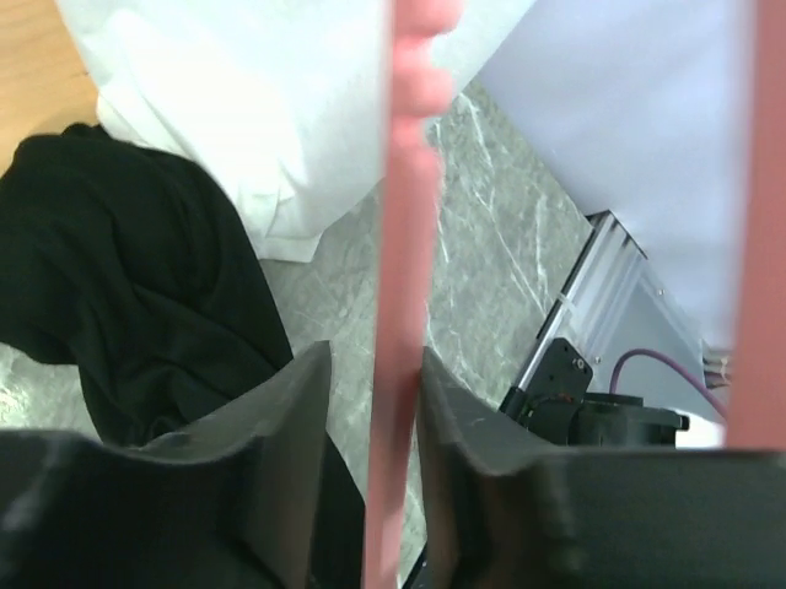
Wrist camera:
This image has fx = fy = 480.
Operator: To get to the black garment at column 132, row 281 in this view, which way must the white garment at column 260, row 91 slide, left or right? Answer in JSON.
Robot: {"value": "left"}
Operator: Which way in the image, up or down, should the robot move the white garment at column 260, row 91 to put it at the black garment at column 132, row 281? Answer in JSON.
Robot: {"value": "down"}
